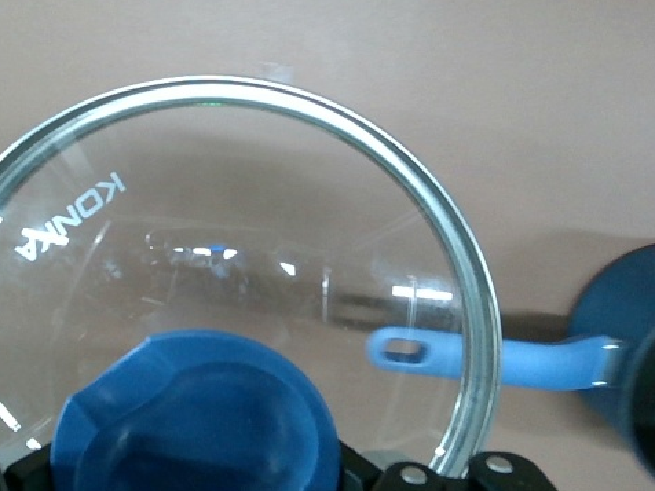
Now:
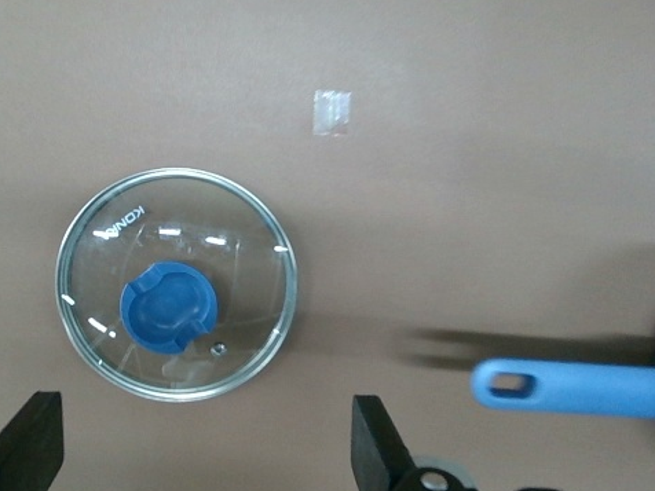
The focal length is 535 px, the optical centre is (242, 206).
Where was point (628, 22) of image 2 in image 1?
[570, 12]
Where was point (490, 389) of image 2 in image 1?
[384, 353]
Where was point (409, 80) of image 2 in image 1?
[350, 56]
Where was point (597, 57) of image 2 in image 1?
[537, 44]
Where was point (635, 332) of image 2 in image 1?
[548, 310]
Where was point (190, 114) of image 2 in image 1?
[138, 77]
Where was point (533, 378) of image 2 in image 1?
[425, 346]
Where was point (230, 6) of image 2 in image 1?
out of view
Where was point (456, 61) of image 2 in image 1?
[397, 40]
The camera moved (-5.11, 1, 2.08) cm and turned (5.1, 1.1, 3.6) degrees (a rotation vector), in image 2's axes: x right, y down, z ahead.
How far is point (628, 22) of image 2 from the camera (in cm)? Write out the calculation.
Match in image 1: (570, 12)
Lens distortion: small
Corrected for the turn = (570, 12) rotated by (-5.1, -1.1, -3.6) degrees = (536, 47)
Disparity in x = 536 − 628 = -92 px
Pixels from centre = 536 − 242 = 294 px
Depth = (focal length × move right − pixels from centre × move ahead) / disparity = (535 × (-5.11) − 294 × 2.08) / (-92) = (-2733.85 − 611.52) / (-92) = -3345.37 / (-92) = 36.4 cm
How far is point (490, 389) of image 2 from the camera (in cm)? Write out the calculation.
Match in image 1: (384, 353)
Lens distortion: small
Corrected for the turn = (384, 353) rotated by (-5.1, -1.1, -3.6) degrees = (388, 395)
Disparity in x = 388 − 490 = -102 px
Pixels from centre = 388 − 242 = 146 px
Depth = (focal length × move right − pixels from centre × move ahead) / disparity = (535 × (-5.11) − 146 × 2.08) / (-102) = (-2733.85 − 303.68) / (-102) = -3037.53 / (-102) = 29.8 cm
